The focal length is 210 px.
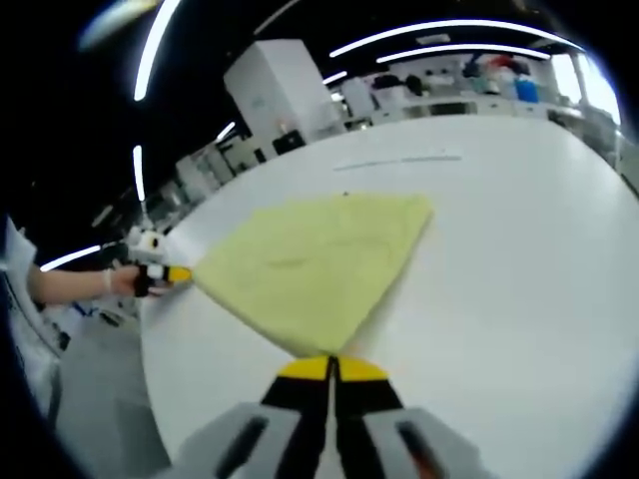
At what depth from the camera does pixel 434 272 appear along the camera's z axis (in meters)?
0.152

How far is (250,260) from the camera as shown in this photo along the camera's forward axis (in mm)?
262

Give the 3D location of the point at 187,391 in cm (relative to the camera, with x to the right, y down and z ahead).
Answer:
(-14.8, 13.9, 14.8)

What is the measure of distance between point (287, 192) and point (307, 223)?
258 millimetres

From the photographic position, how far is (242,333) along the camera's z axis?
18.6 cm

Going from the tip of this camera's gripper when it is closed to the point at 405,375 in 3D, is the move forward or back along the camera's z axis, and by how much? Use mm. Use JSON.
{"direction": "back", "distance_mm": 22}

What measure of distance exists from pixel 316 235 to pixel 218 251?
23.6 centimetres

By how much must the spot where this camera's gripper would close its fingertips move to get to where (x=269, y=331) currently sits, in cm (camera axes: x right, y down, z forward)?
(-6.2, 0.7, 3.9)

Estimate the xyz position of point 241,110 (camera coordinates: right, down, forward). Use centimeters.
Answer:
(-141.8, -240.6, 253.4)

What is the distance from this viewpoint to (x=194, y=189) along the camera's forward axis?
4653 mm

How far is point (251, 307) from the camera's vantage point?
195 millimetres

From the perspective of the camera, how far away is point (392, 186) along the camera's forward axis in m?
0.293

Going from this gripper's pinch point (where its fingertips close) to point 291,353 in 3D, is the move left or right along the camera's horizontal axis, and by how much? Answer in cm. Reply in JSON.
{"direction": "left", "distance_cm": 4.0}

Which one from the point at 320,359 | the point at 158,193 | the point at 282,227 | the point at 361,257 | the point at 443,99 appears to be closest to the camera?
the point at 320,359

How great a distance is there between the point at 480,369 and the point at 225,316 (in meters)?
0.247

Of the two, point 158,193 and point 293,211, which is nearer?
point 293,211

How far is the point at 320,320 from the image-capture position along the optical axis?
145 mm

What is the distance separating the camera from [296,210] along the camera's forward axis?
0.330m

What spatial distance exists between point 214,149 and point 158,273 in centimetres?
626.3

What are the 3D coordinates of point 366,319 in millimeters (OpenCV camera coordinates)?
(28, 44, 146)

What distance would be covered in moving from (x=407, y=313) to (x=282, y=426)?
0.114 metres

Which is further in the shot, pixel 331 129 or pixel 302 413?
pixel 331 129

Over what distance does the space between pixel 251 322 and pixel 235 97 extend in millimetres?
3744

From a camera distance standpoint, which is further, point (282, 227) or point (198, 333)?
point (282, 227)

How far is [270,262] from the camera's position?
9.26 inches

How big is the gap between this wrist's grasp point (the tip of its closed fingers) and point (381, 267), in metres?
0.065

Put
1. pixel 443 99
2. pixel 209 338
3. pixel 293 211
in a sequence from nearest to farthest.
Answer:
pixel 209 338, pixel 293 211, pixel 443 99
